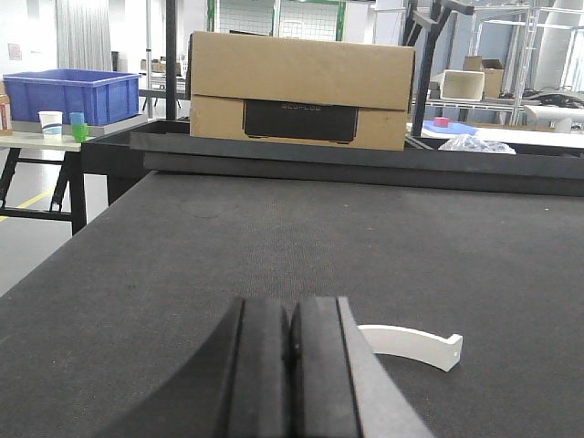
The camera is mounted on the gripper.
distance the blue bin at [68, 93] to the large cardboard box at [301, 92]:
88.2 cm
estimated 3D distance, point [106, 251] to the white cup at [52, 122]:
97.4 cm
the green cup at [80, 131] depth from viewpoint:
131.7 cm
